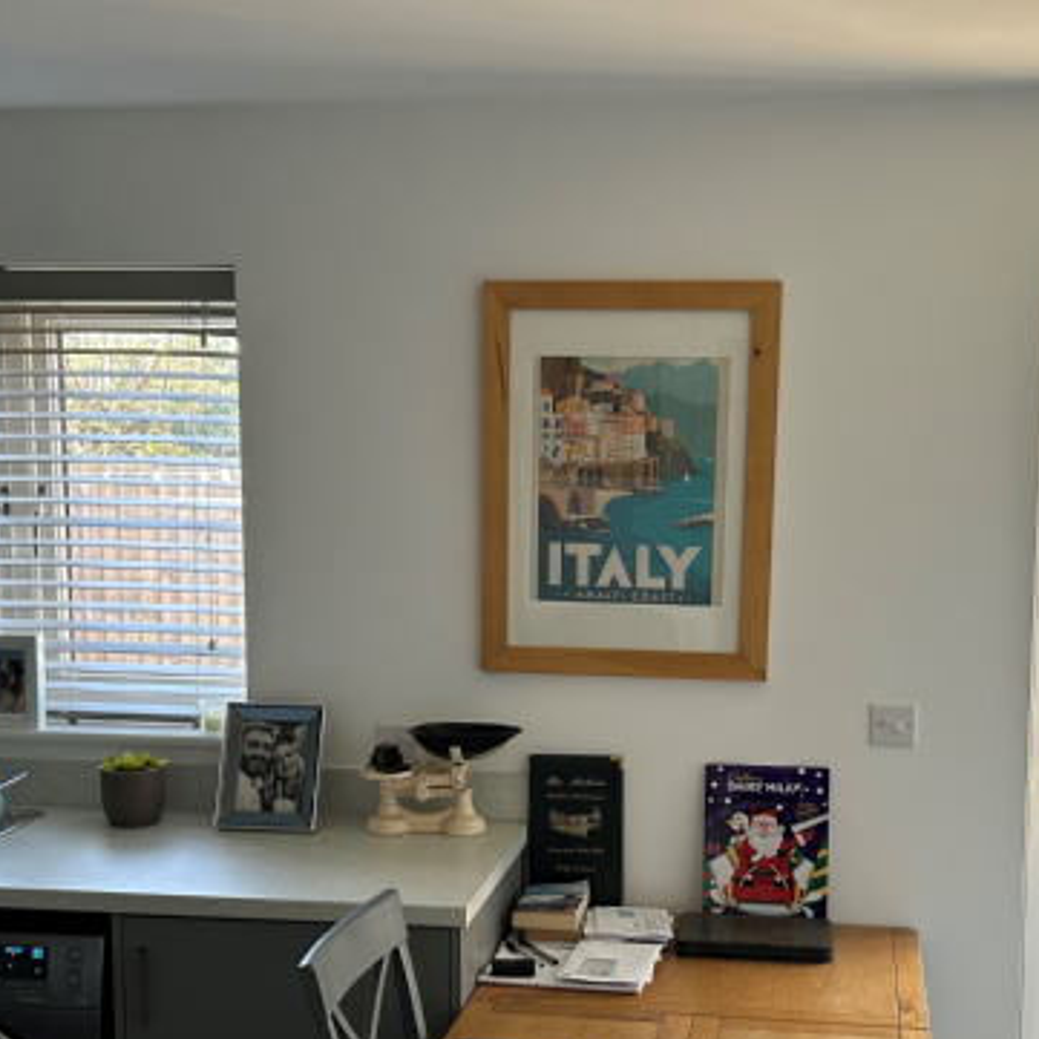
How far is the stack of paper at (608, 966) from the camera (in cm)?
294.1
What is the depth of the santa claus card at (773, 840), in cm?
331.1
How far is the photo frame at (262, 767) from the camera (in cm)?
335.2
